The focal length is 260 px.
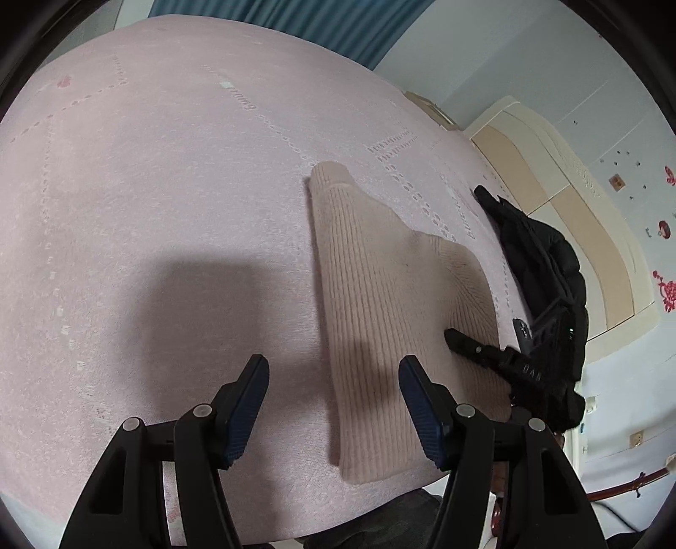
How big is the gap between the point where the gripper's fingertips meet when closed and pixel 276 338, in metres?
0.07

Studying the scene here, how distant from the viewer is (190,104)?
0.865 ft

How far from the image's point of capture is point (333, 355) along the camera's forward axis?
7.54 inches

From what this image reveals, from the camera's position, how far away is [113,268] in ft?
0.47

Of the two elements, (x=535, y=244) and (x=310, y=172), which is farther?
(x=535, y=244)

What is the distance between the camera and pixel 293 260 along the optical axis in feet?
0.75

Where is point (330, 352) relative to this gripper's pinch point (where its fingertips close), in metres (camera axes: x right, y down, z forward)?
(-0.003, 0.015, 0.077)

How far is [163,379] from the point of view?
0.14 m

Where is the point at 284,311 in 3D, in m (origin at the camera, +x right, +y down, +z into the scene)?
(-0.040, 0.016, 0.204)

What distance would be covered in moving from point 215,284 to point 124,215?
11.2cm

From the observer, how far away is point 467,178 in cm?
77.3

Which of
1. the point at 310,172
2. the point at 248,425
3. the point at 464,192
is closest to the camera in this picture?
the point at 248,425

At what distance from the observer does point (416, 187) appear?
1.543 feet

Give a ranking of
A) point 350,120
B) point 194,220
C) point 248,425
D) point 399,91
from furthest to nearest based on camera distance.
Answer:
point 399,91
point 350,120
point 194,220
point 248,425

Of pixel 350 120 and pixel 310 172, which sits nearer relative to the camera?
pixel 310 172

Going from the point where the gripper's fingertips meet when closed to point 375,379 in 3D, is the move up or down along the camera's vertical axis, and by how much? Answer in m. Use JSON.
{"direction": "down", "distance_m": 0.027}

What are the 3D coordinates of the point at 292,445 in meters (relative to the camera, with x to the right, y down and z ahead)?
(-0.030, 0.108, 0.157)

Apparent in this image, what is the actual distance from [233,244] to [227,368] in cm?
10.5

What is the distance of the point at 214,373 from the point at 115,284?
10.3 centimetres

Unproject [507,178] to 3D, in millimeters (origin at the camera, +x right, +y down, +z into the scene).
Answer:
(1084, -716, 1237)

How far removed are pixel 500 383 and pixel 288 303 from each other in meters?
0.22

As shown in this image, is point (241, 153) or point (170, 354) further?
point (241, 153)

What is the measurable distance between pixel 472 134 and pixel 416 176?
155.4 cm

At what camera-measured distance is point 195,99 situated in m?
0.27

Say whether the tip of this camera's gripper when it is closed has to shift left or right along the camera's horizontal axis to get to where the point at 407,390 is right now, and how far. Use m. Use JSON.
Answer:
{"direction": "right", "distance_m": 0.033}

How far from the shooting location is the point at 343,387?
176mm

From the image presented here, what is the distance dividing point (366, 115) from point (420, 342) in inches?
24.22
